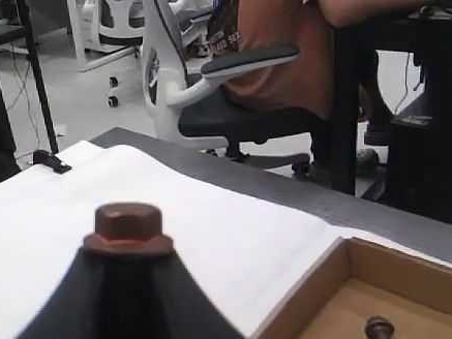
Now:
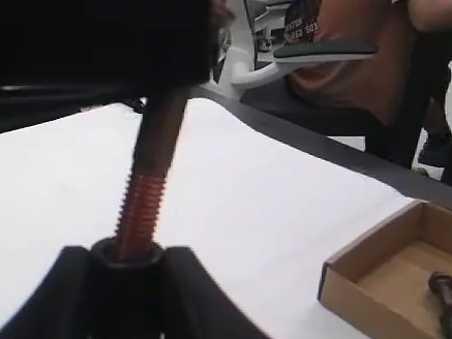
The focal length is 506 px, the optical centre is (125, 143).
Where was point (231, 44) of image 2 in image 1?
[160, 65]
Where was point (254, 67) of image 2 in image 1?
[187, 84]
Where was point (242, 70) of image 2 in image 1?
[175, 90]
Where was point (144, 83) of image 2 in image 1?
moved
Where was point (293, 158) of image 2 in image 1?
[219, 200]
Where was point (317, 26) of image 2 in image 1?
[238, 35]
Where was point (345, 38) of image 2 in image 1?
[268, 43]
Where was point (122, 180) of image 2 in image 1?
[43, 263]
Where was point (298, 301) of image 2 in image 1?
out of view
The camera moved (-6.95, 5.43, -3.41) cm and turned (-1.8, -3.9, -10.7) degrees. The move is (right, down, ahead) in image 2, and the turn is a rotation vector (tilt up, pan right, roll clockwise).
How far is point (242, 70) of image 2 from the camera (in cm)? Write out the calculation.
Same point in image 1: (175, 90)
Lens distortion: small
With the camera's turn undone = (175, 90) rotated by (1.8, 3.9, 10.7) degrees = (221, 87)
Shift in x = 221 - 242 = -21 px
Pixels from centre = 221 - 125 = 96 px
Depth = (focal length * move right - pixels from centre * move ahead) / shift = (506 * (-6.95) - 96 * (-3.41)) / (-21) = (-3516.7 - (-327.36)) / (-21) = -3189.34 / (-21) = 151.9 cm
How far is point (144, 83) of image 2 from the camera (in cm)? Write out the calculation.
Same point in image 1: it moved, so can't triangulate
Estimated depth: about 10.9 cm
